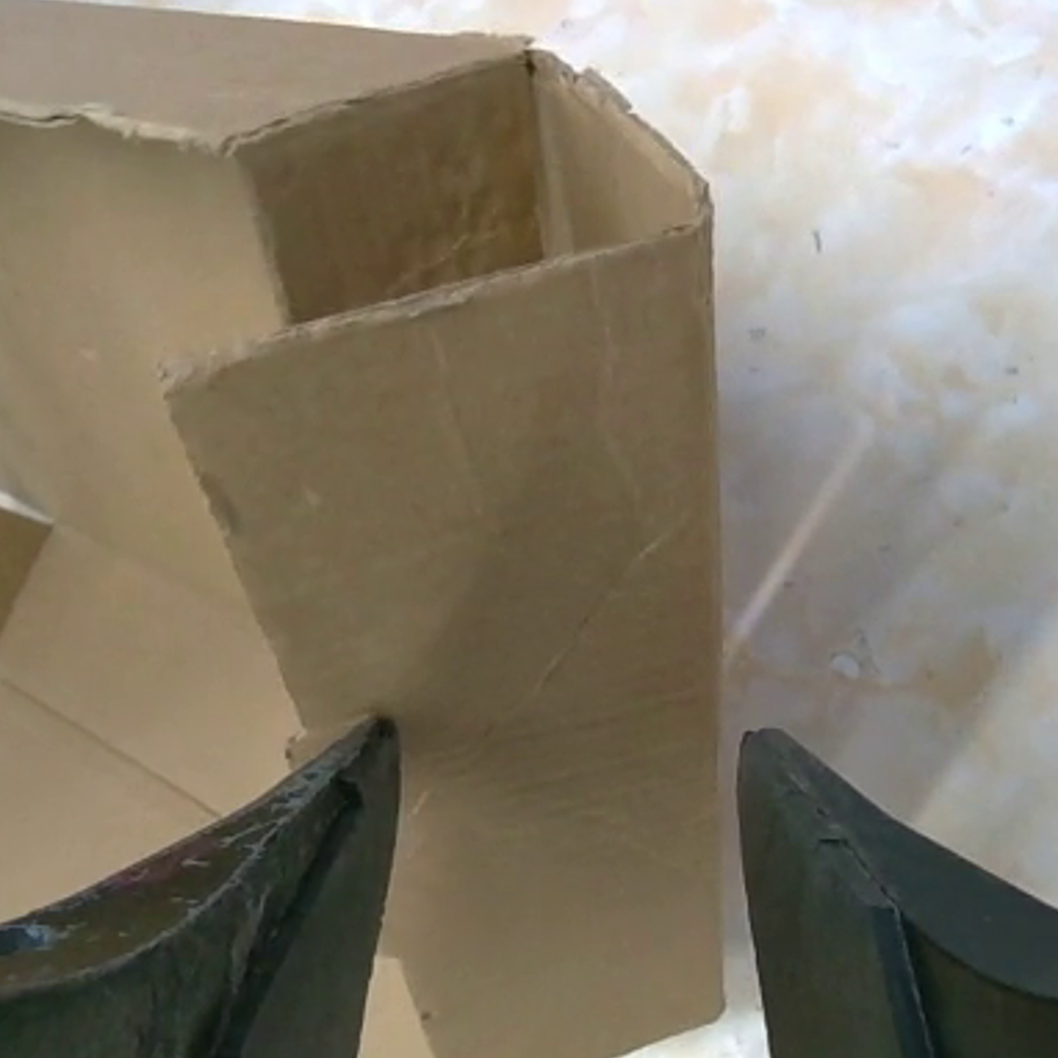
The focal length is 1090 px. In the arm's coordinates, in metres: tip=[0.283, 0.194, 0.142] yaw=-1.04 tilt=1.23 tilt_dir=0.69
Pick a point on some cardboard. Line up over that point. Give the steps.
Cardboard: at (447, 361)
Going straight down, the gripper lands at: (602, 778)
Offset right in the picture ≈ 0.007 m (as if seen from straight overhead; perspective puts the point's pixel left of the landing spot)
Offset up in the picture ≈ 0.035 m
Picture right, in the arm's axes = (cos(yaw), sin(yaw)) = (cos(-1.04), sin(-1.04)) = (0.506, -0.862)
Picture up, in the arm's axes = (-sin(yaw), cos(yaw)) = (0.862, 0.506)
Move = offset right * picture right + offset up * picture up = 0.007 * (0.506, -0.862) + 0.035 * (0.862, 0.506) = (0.034, 0.012) m
Goal = tip + move = (0.283, 0.194) + (0.034, 0.012) = (0.317, 0.206) m
Distance to move = sqrt(0.034^2 + 0.012^2) = 0.036 m
Lined up before the move (within 0.02 m)? 0.036 >= 0.02, so no
